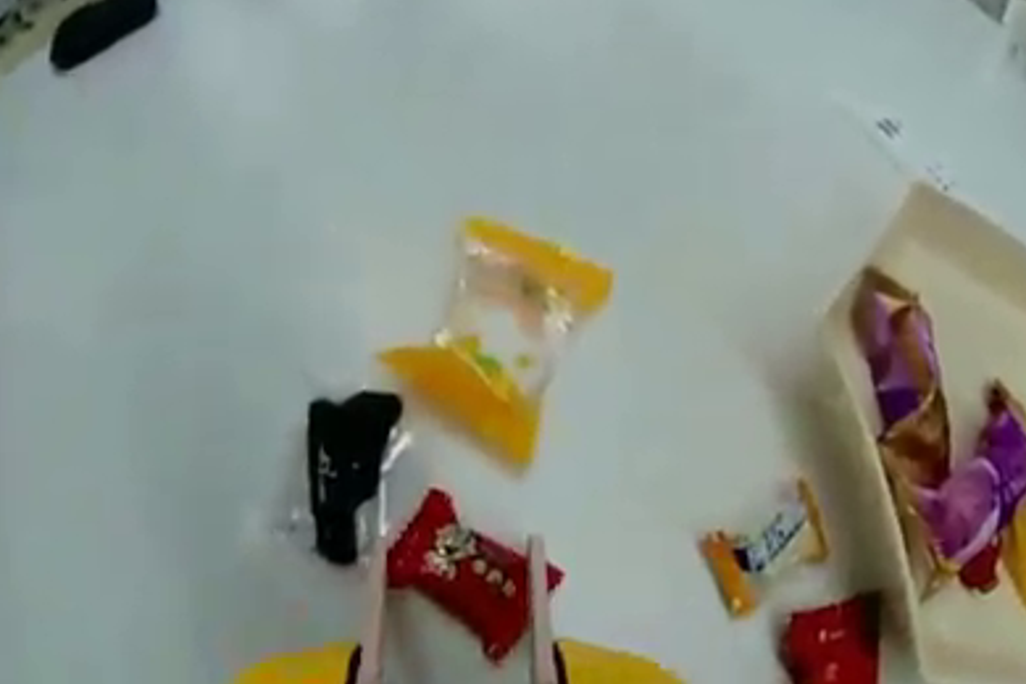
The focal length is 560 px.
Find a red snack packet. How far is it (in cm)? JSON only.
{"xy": [440, 559], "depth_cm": 14.6}
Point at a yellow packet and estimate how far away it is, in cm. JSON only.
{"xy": [482, 374], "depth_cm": 15.4}
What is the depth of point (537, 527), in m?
0.155
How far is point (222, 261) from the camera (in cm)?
20.1
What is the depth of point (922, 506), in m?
0.120
